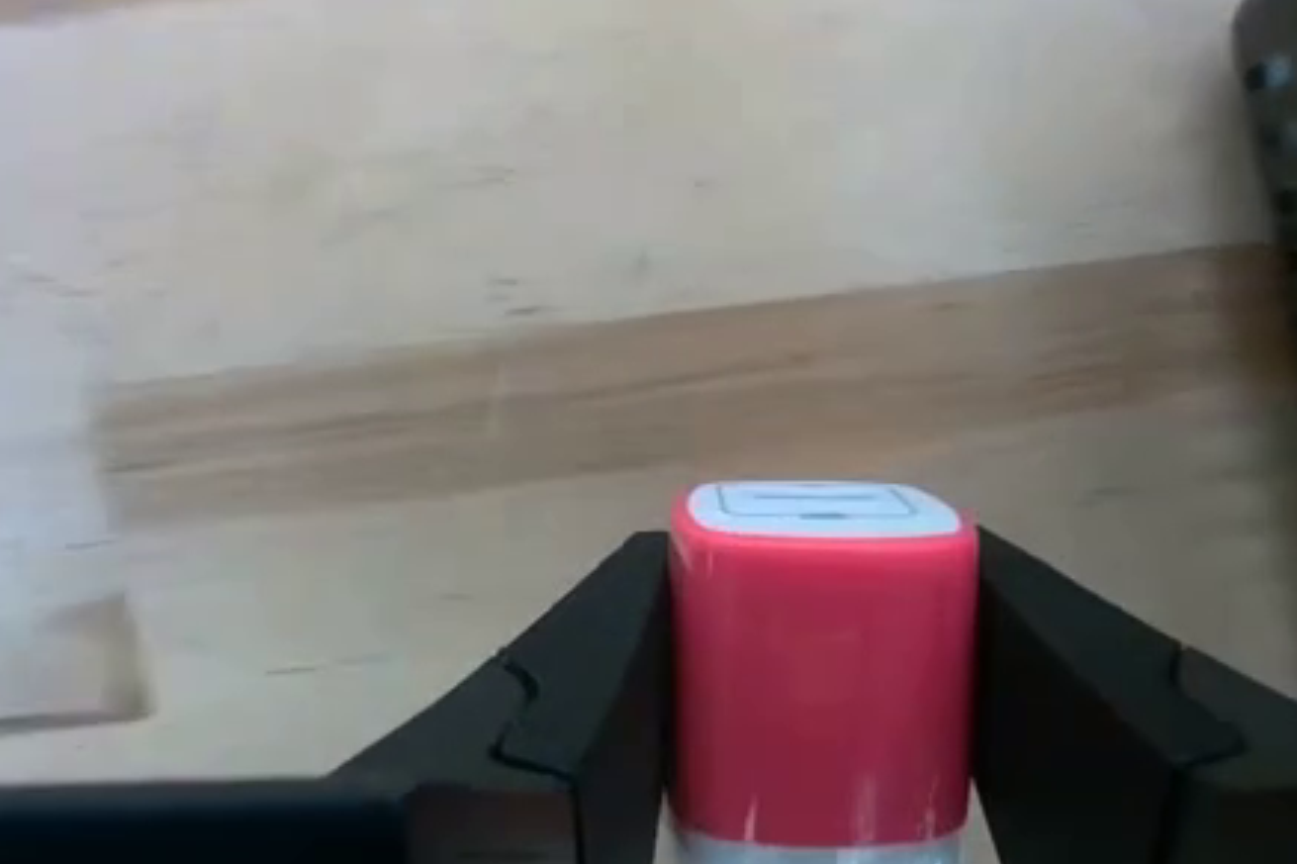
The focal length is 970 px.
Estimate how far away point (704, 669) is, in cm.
8.6
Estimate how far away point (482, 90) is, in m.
0.118
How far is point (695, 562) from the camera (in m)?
0.086
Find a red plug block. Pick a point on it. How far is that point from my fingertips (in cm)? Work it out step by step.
Where the fingertips would meet: at (828, 587), depth ≈ 10.9 cm
Red plug block: at (823, 669), depth ≈ 8.4 cm
Forward = object depth − fingertip depth = 8.4 − 10.9 = -2.5 cm
Right of the fingertips ≈ -0.3 cm
Down from the fingertips ≈ 0.3 cm
Distance = √(forward² + right² + down²) = √((-2.5)² + (-0.3)² + 0.3²) = 2.5 cm
